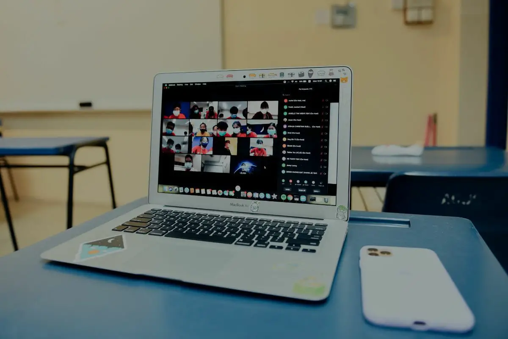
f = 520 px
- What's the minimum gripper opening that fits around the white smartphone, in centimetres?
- approximately 8.5 centimeters
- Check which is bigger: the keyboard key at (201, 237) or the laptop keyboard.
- the laptop keyboard
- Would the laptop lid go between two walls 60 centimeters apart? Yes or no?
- yes
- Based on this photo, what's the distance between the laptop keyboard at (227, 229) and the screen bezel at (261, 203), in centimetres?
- approximately 8.5 centimeters
